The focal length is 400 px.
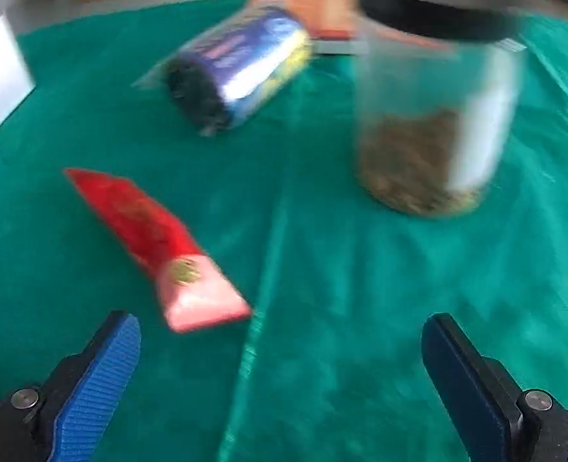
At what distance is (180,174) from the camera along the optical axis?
24.9cm

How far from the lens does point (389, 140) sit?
18.8cm

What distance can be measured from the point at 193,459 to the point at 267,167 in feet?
0.561

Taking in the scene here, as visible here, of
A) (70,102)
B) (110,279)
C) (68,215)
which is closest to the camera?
(110,279)

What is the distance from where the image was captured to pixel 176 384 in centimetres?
16.4

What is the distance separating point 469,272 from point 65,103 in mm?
366

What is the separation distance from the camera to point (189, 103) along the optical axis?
0.866ft

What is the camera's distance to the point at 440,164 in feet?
0.596

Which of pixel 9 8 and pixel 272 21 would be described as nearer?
pixel 272 21

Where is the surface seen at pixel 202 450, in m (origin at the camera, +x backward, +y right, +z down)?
(-0.144, -0.033, 0.090)

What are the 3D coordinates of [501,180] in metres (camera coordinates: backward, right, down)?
(-0.221, 0.135, -0.030)

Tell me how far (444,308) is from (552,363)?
62 mm

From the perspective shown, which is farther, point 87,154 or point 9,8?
point 9,8

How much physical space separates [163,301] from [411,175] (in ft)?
0.437

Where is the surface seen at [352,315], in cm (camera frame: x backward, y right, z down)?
(-17.9, 3.1, 3.9)

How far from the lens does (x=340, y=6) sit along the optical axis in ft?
1.147

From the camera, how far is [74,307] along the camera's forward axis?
19.2 centimetres

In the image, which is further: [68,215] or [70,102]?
[70,102]

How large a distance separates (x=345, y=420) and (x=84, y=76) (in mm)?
399

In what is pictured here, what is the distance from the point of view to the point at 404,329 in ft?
0.562

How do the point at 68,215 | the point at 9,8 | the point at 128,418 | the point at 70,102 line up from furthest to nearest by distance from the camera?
the point at 9,8, the point at 70,102, the point at 68,215, the point at 128,418

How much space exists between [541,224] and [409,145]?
98mm

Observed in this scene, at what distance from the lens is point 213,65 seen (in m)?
0.237
